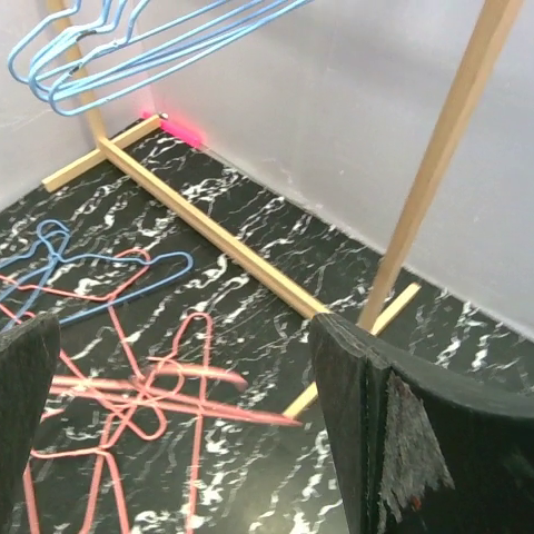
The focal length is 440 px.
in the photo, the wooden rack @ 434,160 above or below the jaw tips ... Above
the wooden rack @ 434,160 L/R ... Right
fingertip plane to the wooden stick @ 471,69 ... 167 mm
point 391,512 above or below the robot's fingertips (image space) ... Below
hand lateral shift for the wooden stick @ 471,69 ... Right 165 mm
